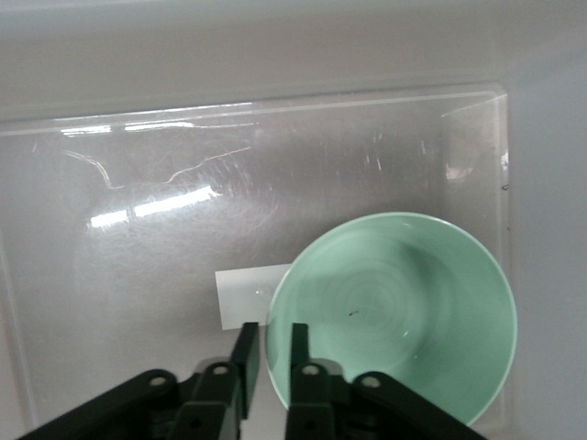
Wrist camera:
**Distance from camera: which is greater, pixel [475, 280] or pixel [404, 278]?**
It would be pixel [404, 278].

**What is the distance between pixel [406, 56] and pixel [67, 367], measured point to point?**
About 255 millimetres, straight-line.

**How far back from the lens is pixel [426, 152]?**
That's 202 millimetres.

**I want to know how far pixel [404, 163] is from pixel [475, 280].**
It comes to 73 millimetres.

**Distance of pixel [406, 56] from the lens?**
Somewhere near 180 millimetres.

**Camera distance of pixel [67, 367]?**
The depth is 205 millimetres.

